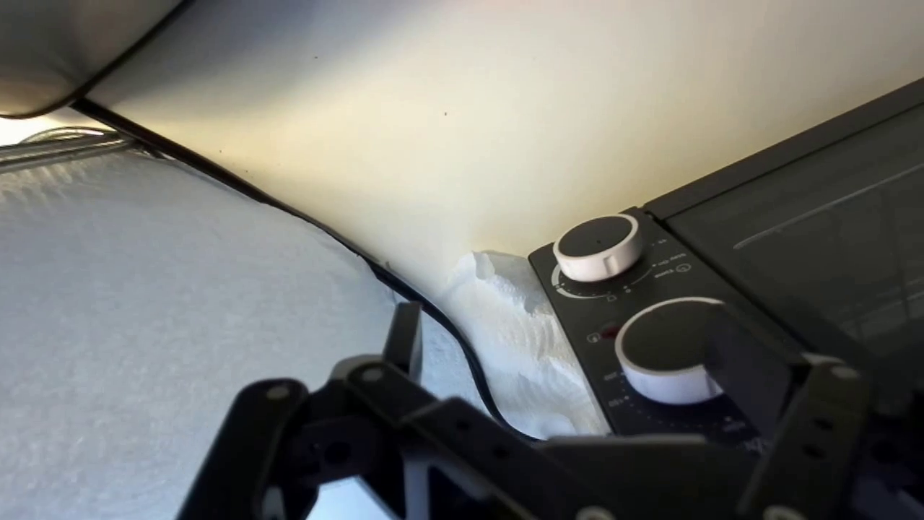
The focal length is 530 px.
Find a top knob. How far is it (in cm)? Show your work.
Location: (598, 250)
Opposite edges: (559, 262), (640, 235)
Apparent size = sqrt((640 - 559)^2 + (262 - 235)^2) = 85 px
Physical size ≈ 3.9 cm
Distance from the camera = focal length * physical size / apparent size = 530 * 3.9 / 85 = 24.3 cm
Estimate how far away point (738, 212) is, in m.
0.264
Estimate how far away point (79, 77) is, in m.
0.256
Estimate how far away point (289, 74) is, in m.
0.290
